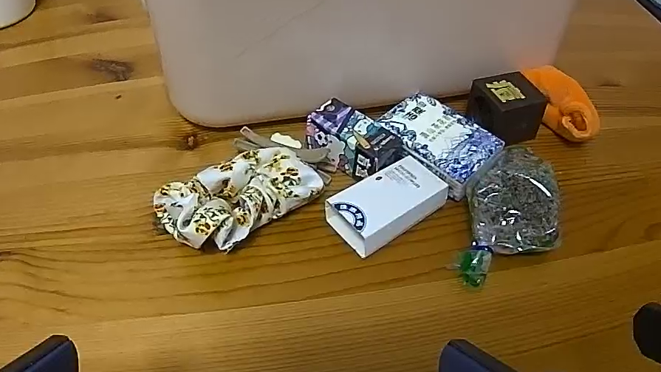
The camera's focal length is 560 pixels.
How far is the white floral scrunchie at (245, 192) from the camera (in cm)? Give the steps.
Actual span ≈ 3.7 cm
Edges: (224, 162), (253, 230)
Apparent span = √((253 − 224)² + (230 − 162)²) = 74 px
Depth = focal length × actual span / apparent span = 560 × 3.7 / 74 = 28.0 cm
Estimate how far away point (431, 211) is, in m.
0.274
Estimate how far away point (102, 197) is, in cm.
29.7
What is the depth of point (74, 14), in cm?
44.9
